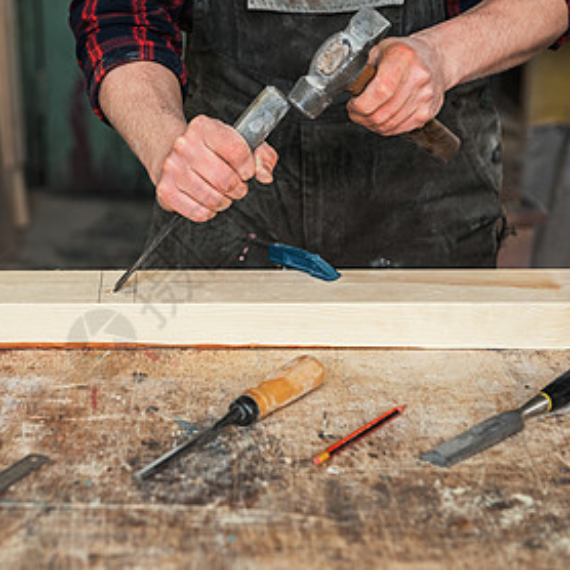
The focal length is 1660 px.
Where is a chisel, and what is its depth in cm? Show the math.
Location: (253, 138)
Edge pixels: (115, 292), (281, 93)
Size in pixels = √((281 - 115)² + (292 - 93)²) = 259 px
Actual size ≈ 24.7 cm
Depth = focal length × actual size / size in pixels = 1660 × 24.7 / 259 = 158.3 cm
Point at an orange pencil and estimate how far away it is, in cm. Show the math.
Location: (357, 435)
Edge pixels: (314, 462), (404, 406)
Size in pixels = √((404 - 314)² + (462 - 406)²) = 106 px
Actual size ≈ 9.3 cm
Depth = focal length × actual size / size in pixels = 1660 × 9.3 / 106 = 145.6 cm
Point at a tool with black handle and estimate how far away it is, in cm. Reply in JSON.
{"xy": [534, 406], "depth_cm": 152.7}
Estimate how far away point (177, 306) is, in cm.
167.4
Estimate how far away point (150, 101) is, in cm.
177.1
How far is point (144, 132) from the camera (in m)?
1.738
